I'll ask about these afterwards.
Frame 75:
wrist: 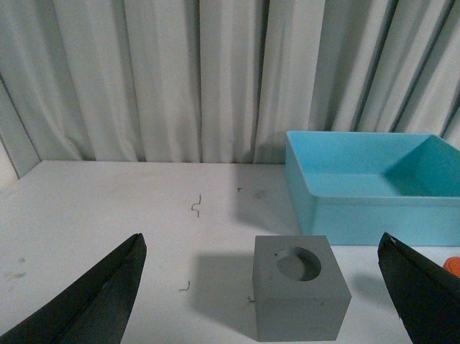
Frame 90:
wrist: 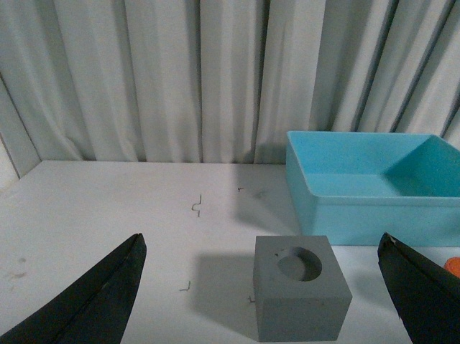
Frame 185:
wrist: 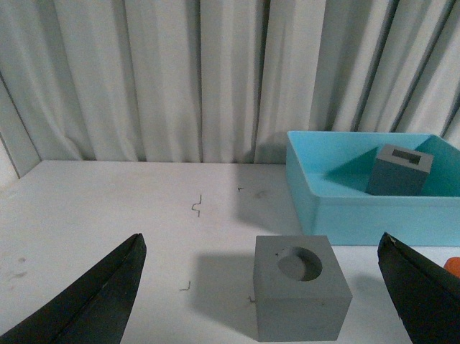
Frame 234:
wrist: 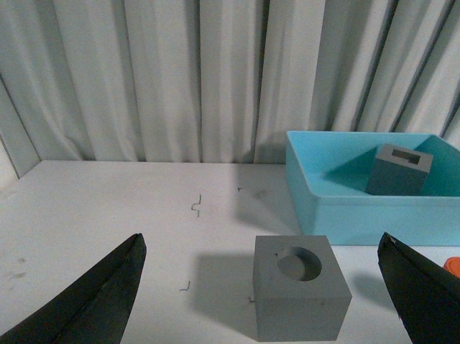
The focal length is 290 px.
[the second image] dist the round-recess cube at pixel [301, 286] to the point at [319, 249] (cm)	6.1
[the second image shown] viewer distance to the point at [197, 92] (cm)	58.2
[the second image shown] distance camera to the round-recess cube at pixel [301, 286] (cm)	29.2
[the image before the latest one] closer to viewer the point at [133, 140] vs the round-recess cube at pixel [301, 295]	round-recess cube at pixel [301, 295]
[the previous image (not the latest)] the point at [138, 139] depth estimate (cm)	65.4
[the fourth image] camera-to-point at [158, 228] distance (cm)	48.8
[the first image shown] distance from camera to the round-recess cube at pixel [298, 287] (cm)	29.1
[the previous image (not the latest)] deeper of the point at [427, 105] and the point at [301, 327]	point at [427, 105]
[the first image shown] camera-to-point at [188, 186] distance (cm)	59.6
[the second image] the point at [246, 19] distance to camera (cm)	50.0
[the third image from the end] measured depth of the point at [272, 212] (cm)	52.6
